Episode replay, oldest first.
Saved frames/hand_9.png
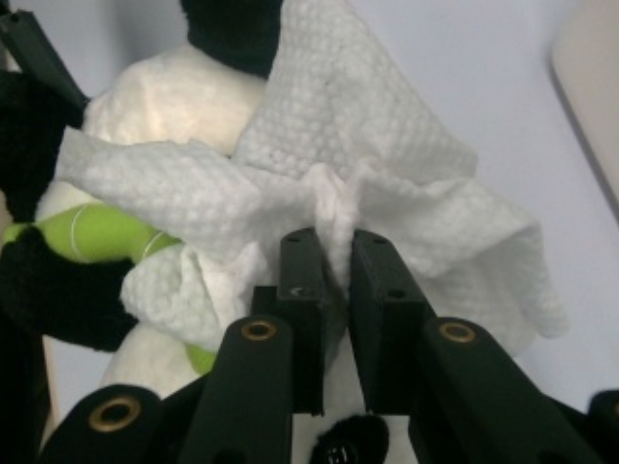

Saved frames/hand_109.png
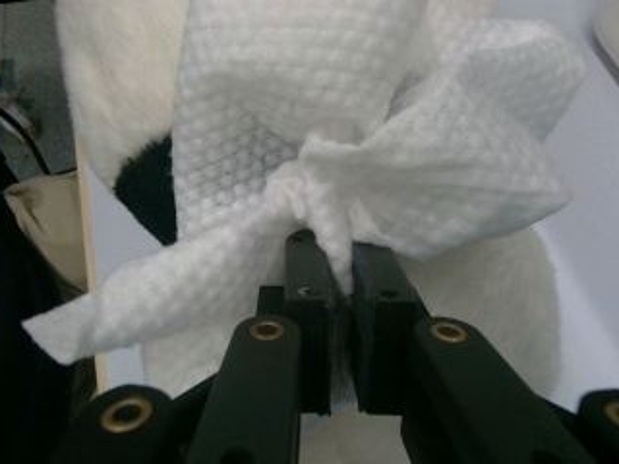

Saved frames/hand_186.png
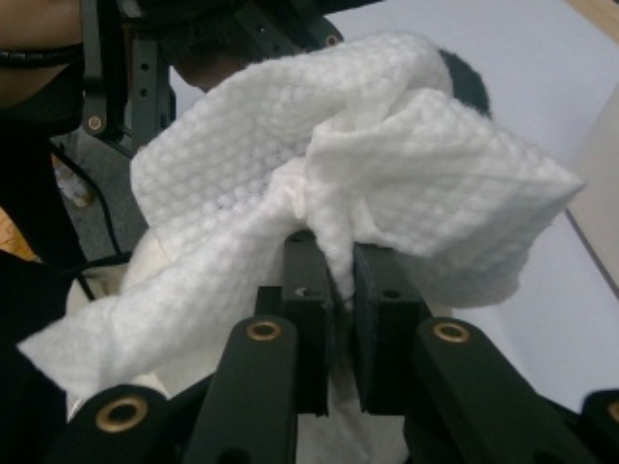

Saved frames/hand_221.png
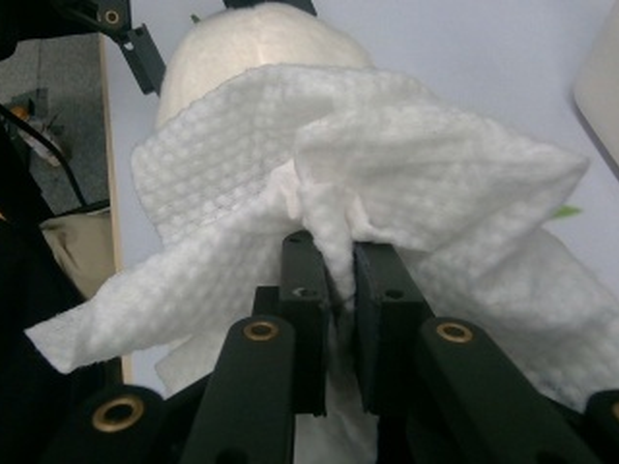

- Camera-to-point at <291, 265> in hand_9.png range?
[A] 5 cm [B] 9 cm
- [B]
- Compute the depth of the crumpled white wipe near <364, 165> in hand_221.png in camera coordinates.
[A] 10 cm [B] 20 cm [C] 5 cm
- [A]
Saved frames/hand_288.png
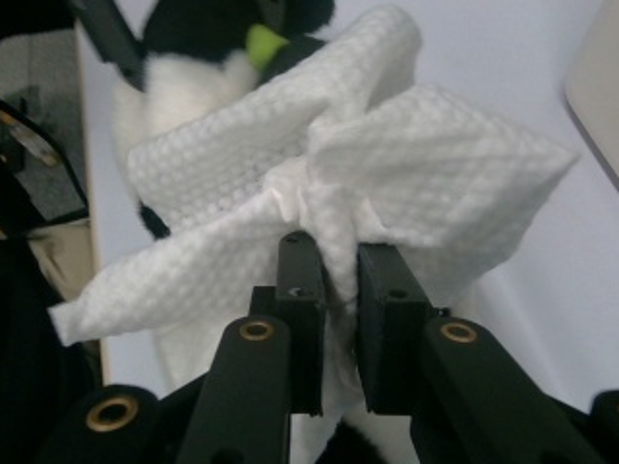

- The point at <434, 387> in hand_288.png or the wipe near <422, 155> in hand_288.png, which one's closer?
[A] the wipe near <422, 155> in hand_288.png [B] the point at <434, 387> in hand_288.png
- [B]
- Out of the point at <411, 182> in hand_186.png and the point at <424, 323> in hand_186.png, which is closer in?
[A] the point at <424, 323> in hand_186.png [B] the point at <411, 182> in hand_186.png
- [A]
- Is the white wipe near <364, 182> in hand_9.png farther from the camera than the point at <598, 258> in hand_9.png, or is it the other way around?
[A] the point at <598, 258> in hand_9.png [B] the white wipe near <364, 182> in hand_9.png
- [A]
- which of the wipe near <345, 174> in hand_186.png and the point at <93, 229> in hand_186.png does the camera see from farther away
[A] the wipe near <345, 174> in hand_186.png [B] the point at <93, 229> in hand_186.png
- [B]
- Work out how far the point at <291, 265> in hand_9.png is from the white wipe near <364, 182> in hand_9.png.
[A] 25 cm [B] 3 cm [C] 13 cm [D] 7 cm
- [B]
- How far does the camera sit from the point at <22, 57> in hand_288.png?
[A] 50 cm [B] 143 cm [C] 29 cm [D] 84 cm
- [B]
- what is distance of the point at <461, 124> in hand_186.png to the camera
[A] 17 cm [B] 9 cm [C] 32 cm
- [B]
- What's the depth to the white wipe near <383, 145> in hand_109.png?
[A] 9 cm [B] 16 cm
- [A]
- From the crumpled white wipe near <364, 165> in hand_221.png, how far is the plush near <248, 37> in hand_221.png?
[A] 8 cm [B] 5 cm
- [A]
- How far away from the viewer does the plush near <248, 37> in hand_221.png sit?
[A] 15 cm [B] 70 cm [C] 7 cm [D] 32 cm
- [A]
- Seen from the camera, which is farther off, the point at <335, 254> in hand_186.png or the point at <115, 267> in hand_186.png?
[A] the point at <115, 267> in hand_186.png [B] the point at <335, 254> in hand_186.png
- [A]
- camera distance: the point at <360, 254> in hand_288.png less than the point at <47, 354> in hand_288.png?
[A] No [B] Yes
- [B]
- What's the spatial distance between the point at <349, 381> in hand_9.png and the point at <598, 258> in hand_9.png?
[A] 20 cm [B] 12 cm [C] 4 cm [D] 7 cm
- [A]
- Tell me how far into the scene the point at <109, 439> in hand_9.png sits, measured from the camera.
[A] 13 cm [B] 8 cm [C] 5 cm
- [C]
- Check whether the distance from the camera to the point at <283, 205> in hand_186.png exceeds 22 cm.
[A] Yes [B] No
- [B]
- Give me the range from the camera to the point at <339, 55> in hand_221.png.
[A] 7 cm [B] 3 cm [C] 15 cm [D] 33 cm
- [C]
